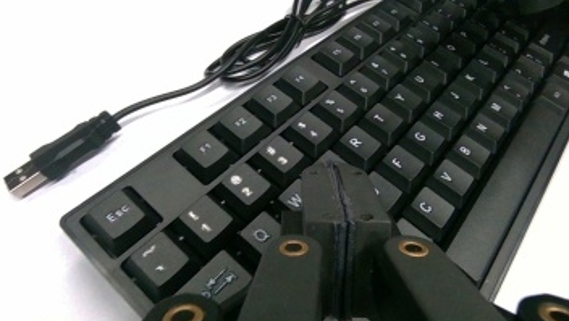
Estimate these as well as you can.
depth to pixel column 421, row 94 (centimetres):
17.0
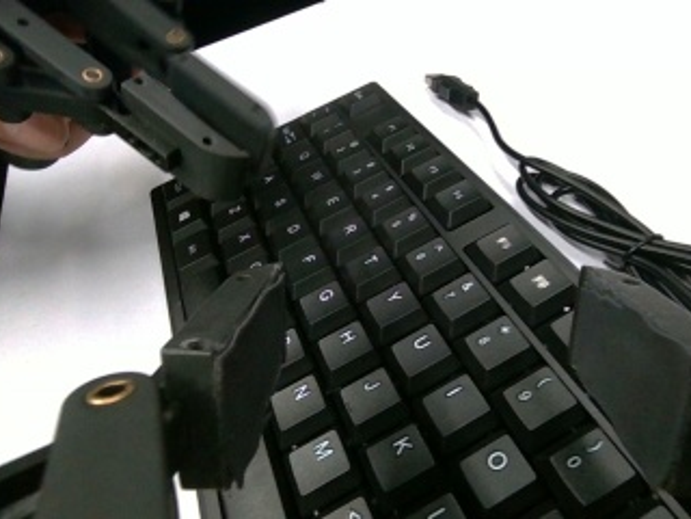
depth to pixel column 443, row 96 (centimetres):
24.6
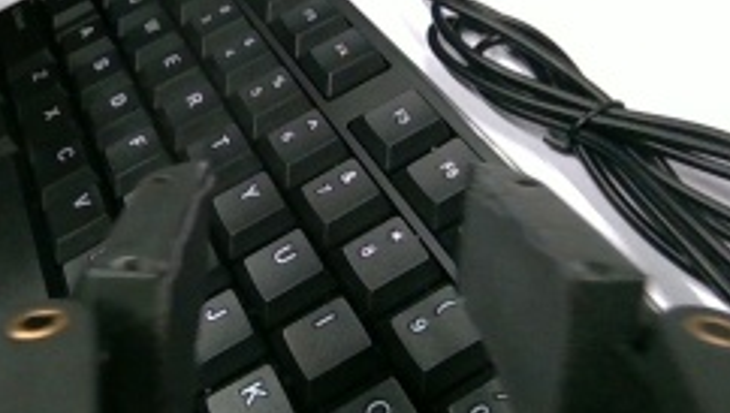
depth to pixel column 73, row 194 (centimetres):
16.0
